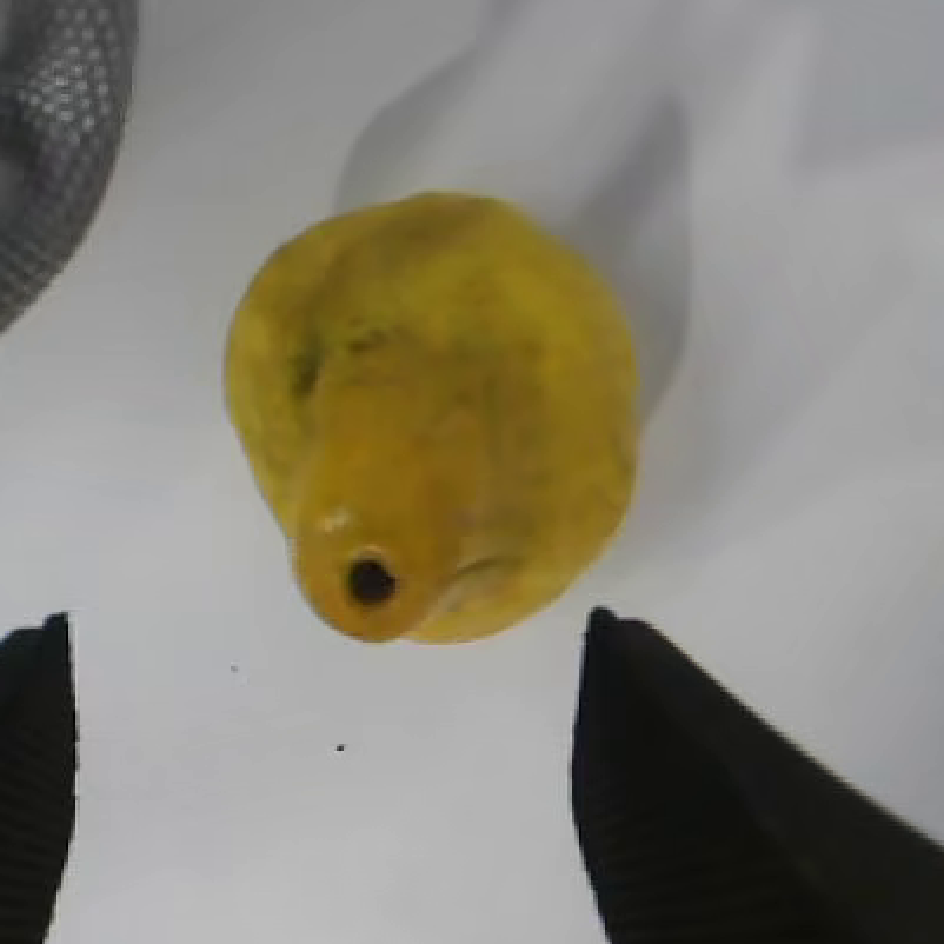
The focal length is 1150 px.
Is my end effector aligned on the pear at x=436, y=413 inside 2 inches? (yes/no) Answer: Yes
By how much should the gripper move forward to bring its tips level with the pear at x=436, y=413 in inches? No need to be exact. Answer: About 2 inches, forward only.
